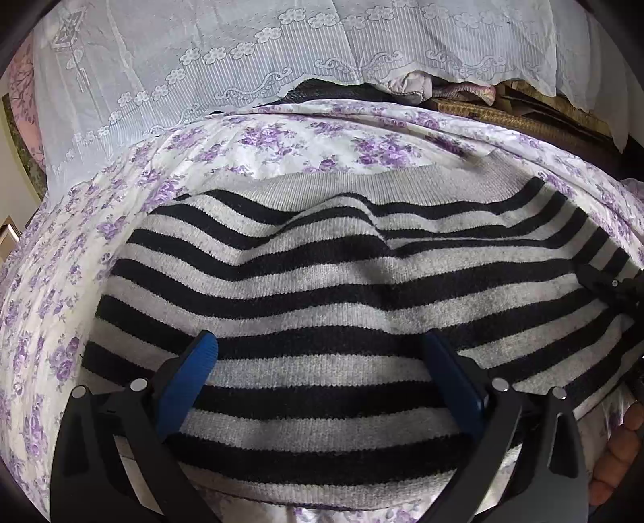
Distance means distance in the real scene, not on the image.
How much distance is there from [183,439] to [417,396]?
104 millimetres

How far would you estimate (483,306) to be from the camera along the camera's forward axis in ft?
0.342

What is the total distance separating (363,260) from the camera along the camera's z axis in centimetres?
12.6

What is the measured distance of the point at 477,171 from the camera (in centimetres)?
20.2

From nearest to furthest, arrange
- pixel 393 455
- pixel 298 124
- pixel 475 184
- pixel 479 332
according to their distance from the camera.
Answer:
pixel 393 455, pixel 479 332, pixel 475 184, pixel 298 124

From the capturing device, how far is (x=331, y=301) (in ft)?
0.381

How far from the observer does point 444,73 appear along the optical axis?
1.073ft

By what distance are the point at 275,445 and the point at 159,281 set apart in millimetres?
111

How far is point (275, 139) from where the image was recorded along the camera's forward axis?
29.0 cm

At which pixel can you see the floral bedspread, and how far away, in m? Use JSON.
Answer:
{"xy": [306, 141], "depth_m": 0.283}

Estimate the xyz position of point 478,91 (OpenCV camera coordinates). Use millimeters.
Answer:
(330, -356, 336)

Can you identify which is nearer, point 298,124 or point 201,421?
point 201,421

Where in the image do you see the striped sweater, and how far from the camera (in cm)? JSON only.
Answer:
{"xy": [322, 290], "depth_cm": 12.1}

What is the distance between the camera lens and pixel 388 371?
0.093 m

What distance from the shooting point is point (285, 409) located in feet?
0.291

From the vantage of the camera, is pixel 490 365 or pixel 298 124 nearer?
pixel 490 365

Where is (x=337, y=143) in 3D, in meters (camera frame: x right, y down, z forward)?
(0.022, -0.146, 0.274)

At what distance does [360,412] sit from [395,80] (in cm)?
53.4

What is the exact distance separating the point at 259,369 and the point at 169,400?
4.6cm
